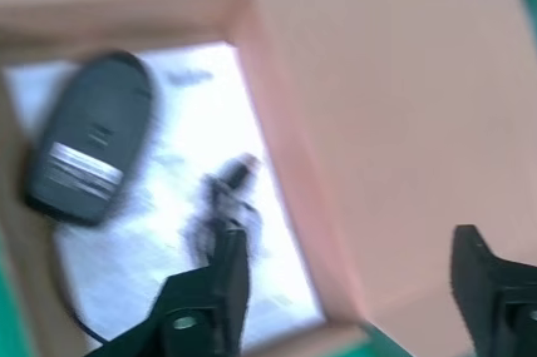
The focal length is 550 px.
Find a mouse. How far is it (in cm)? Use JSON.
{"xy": [93, 138], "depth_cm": 32.3}
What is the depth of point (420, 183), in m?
0.39
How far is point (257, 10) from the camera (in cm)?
36.7
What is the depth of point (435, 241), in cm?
38.3
